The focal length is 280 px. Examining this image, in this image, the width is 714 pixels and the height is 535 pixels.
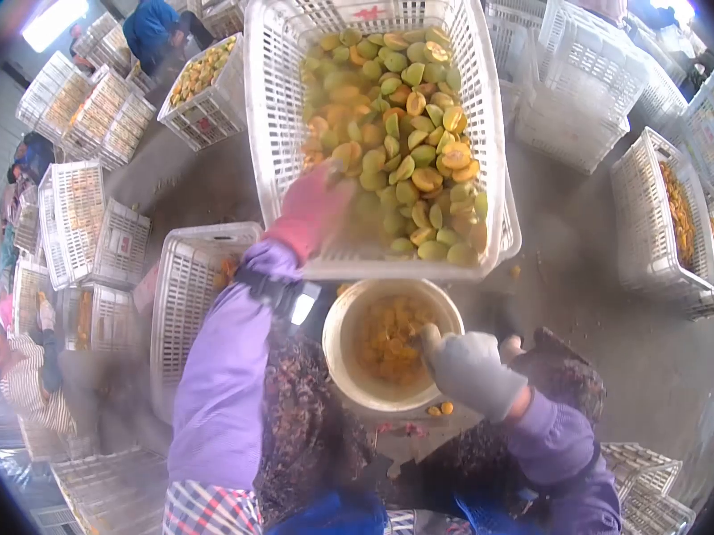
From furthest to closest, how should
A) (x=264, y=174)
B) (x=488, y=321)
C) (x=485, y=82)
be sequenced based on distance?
(x=488, y=321)
(x=264, y=174)
(x=485, y=82)

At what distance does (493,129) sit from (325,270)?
33.7 cm

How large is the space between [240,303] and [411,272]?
10.26 inches

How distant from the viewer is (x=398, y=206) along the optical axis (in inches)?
18.61

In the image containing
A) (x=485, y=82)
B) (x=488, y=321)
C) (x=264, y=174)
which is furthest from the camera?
(x=488, y=321)

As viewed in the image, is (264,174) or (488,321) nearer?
(264,174)

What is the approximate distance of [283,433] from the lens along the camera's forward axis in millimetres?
305

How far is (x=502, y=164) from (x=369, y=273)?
0.26 m

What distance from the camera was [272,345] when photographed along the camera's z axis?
327 millimetres

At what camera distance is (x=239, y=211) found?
910 millimetres

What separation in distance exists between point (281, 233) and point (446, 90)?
41.4 centimetres

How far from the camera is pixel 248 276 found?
28.0 centimetres

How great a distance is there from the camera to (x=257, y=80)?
0.35 meters

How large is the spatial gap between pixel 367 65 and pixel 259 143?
31.4 cm

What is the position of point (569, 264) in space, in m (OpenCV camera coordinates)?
(0.671, -0.013, 0.675)

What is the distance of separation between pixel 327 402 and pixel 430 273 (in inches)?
9.91

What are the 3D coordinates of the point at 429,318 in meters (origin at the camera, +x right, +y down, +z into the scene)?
(0.172, 0.120, 0.626)

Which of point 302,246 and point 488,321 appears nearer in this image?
point 302,246

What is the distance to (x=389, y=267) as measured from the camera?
43.0 centimetres

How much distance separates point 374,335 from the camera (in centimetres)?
68.6

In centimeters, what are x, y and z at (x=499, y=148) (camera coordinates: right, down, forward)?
(19.3, -16.4, 31.0)

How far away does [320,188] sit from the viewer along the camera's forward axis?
0.35 metres
